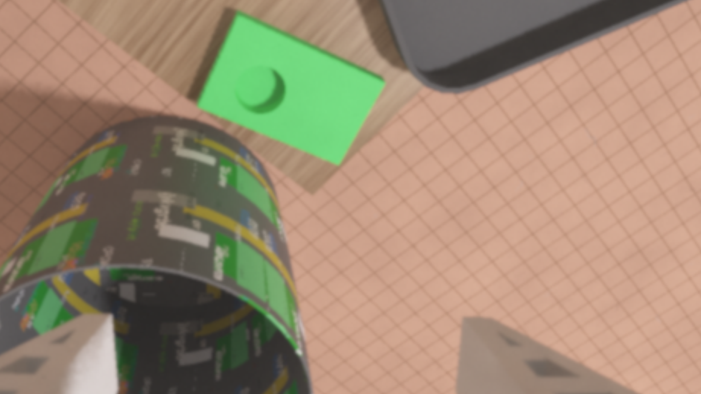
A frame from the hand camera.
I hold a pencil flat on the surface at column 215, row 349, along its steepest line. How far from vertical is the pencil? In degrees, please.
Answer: 3
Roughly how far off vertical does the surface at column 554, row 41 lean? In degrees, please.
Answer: 2
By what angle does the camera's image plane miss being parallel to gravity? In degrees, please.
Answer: 59
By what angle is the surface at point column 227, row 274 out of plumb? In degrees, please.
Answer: 1
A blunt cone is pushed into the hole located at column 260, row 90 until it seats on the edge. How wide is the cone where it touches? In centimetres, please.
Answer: 2.3
